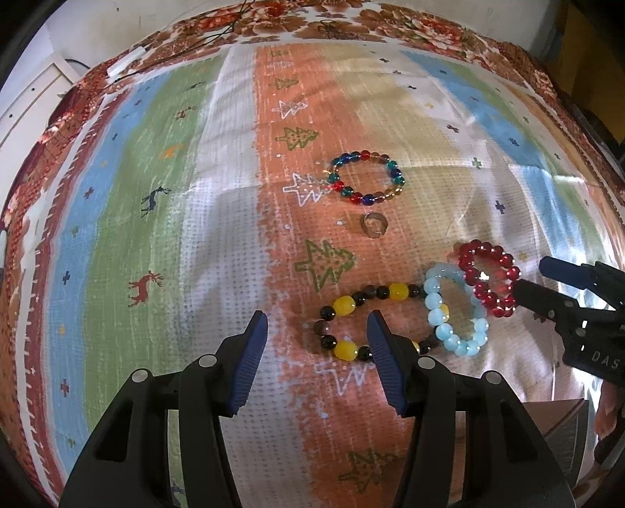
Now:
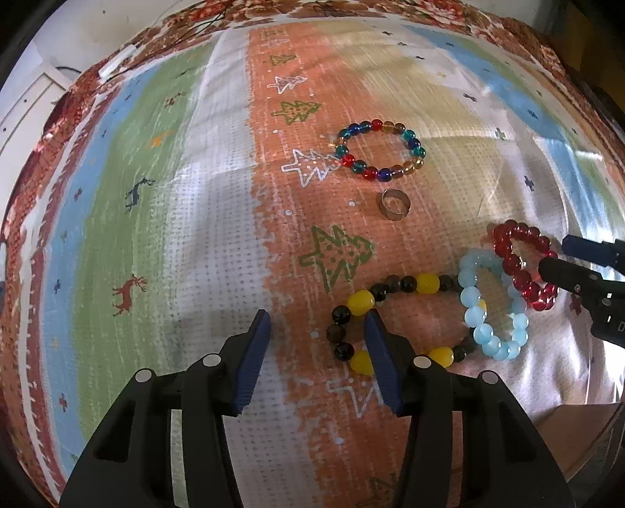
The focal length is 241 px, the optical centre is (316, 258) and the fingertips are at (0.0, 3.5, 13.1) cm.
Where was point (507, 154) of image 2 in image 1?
[481, 181]
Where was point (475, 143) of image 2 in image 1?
[451, 172]
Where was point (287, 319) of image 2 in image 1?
[283, 311]
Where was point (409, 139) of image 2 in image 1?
[391, 169]
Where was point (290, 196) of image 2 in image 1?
[289, 213]
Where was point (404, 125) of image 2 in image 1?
[388, 156]
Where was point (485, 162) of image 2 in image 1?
[458, 190]
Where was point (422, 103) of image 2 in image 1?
[407, 134]
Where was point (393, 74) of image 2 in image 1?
[384, 104]
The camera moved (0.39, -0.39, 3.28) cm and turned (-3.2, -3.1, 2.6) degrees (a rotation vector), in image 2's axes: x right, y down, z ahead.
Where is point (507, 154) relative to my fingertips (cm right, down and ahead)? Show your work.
Same point in image 1: (481, 181)
Lens distortion: too large to triangulate
Estimated depth: about 15.5 cm
Right of the camera: about 17.8 cm
Down from the camera: about -9.7 cm
Offset = (right, down, depth) - fingertips = (17.8, -9.7, 15.5) - (0.0, 3.5, 13.1) = (17.8, -13.2, 2.4) cm
Between the fingers? no
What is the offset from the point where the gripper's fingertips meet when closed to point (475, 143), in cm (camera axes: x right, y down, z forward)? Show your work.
Same point in image 1: (451, 172)
Lens distortion: too large to triangulate
Estimated depth: about 15.9 cm
Right of the camera: about 14.0 cm
Down from the camera: about -10.1 cm
Offset = (right, down, depth) - fingertips = (14.0, -10.1, 15.9) - (0.0, 3.5, 13.1) = (14.0, -13.6, 2.8) cm
Between the fingers? no
